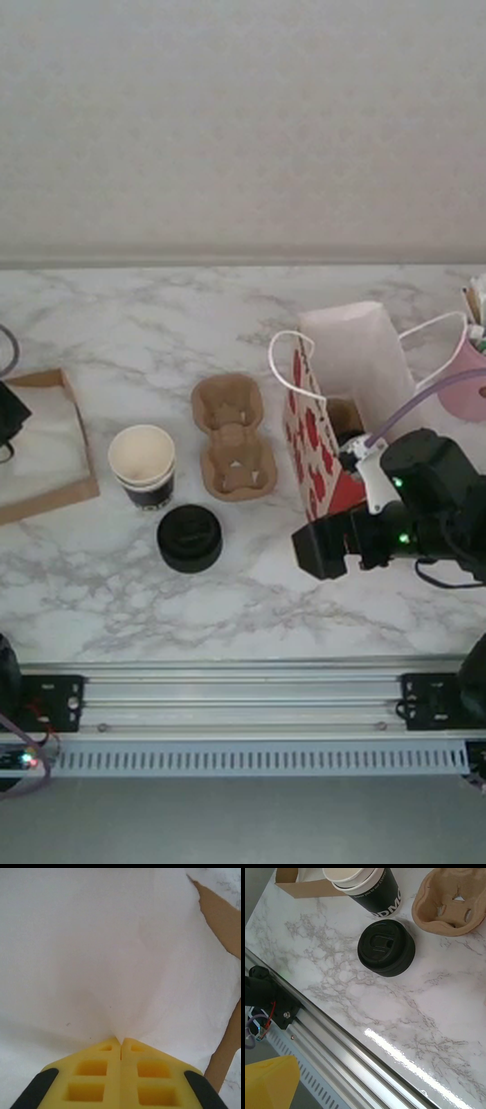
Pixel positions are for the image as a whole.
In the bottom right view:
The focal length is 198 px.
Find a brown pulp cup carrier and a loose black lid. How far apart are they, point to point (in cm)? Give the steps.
Brown pulp cup carrier: pixel (452, 898), depth ≈ 31.8 cm
Loose black lid: pixel (386, 948), depth ≈ 30.1 cm
Difference across the image ≈ 13.7 cm
Depth difference = 31.8 - 30.1 = 1.7 cm
Distance = √(difference across the image² + depth difference²) = √(13.7² + 1.7²) = 13.8 cm
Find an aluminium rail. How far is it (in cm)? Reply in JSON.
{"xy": [334, 1039], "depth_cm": 37.0}
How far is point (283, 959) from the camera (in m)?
0.473
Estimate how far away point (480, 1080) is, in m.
0.261
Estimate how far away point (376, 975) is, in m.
0.357
